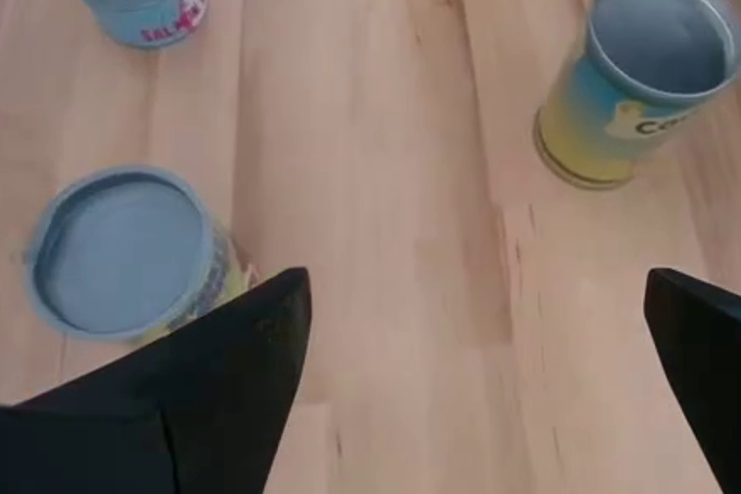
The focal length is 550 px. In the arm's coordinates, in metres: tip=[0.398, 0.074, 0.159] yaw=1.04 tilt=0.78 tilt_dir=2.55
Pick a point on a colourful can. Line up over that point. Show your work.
Colourful can: pixel (130, 257)
Going straight down, the gripper lands at: (439, 374)
Offset right in the image ≈ -0.117 m
Offset up in the image ≈ 0.032 m
Image right, in the arm's axes = (cos(yaw), sin(yaw)) = (cos(1.04), sin(1.04)) = (0.506, 0.862)
Image up, in the arm's axes = (-sin(yaw), cos(yaw)) = (-0.862, 0.506)
Move = offset right · image right + offset up · image up = -0.117 · (0.506, 0.862) + 0.032 · (-0.862, 0.506) = (-0.087, -0.085) m
New position = tip + move = (0.398, 0.074) + (-0.087, -0.085) = (0.311, -0.011) m
Distance to move = √((-0.087)² + (-0.085)²) = 0.122 m
Already lined up (within 0.02 m)? 0.122 ≥ 0.02, so no
